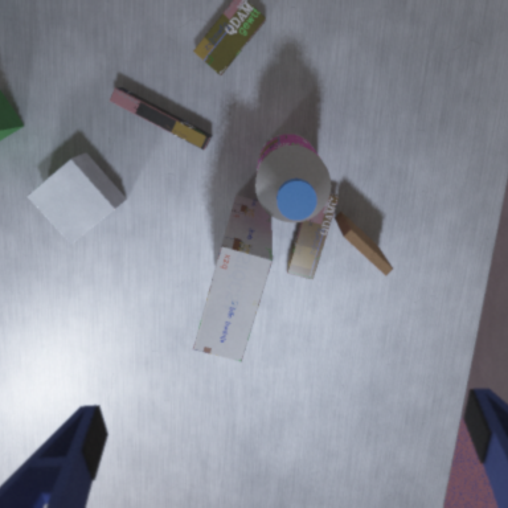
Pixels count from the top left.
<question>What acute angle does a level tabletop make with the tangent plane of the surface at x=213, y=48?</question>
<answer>0°</answer>
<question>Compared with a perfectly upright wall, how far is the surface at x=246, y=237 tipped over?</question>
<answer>0°</answer>
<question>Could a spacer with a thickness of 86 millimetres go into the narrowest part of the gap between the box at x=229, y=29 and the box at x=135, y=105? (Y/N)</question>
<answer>N</answer>
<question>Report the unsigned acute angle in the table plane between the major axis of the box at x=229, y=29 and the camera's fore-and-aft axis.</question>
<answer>36°</answer>
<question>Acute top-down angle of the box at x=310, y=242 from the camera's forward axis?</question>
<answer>10°</answer>
